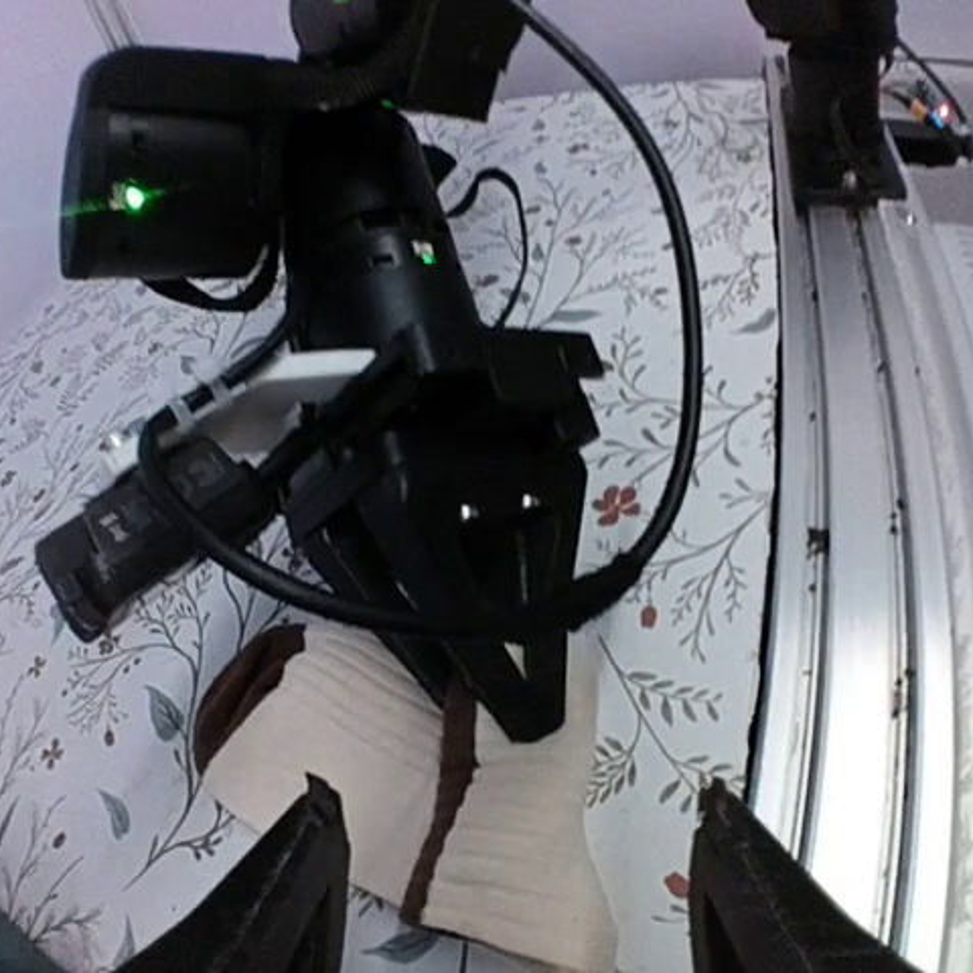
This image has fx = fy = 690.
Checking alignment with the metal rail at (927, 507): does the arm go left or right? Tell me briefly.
With the gripper as reference, the metal rail at (927, 507) sits to the right.
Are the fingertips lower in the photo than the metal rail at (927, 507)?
Yes.
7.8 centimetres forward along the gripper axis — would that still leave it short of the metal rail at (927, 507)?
Yes.
